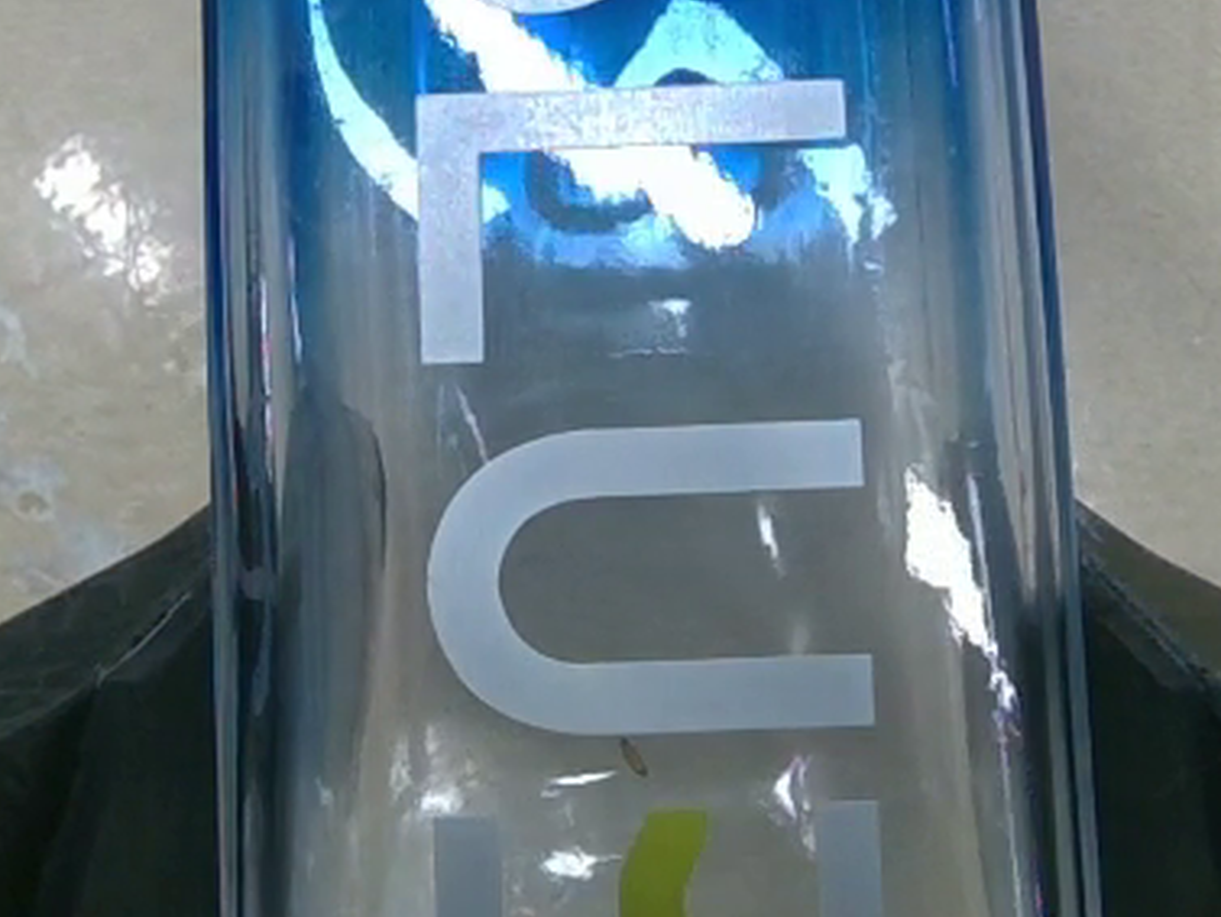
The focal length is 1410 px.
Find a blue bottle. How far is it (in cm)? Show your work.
Position in the image: (652, 753)
Opposite edges: (214, 291), (1046, 272)
Span in pixels = √((1046 − 214)² + (291 − 272)²) = 832 px
True span ≈ 5.8 cm
Depth = focal length × true span / span in pixels = 1410 × 5.8 / 832 = 9.8 cm
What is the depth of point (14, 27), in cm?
19.7
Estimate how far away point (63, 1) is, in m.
0.197
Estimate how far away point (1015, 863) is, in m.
0.095
